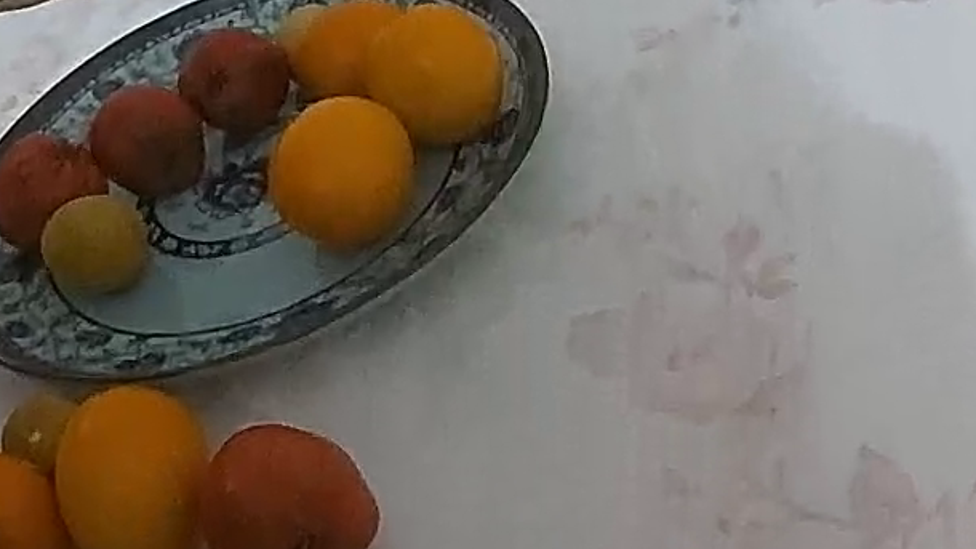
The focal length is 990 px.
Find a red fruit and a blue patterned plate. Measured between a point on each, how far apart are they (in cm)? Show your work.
Red fruit: pixel (146, 136), depth ≈ 25.7 cm
Blue patterned plate: pixel (236, 288), depth ≈ 24.0 cm
Offset in the image plane ≈ 5.1 cm
Depth offset = 25.7 - 24.0 = 1.7 cm
Distance = √(offset in the image plane² + depth offset²) = √(5.1² + 1.7²) = 5.4 cm
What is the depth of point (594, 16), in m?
0.286
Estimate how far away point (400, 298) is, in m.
0.228
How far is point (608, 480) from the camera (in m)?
0.182
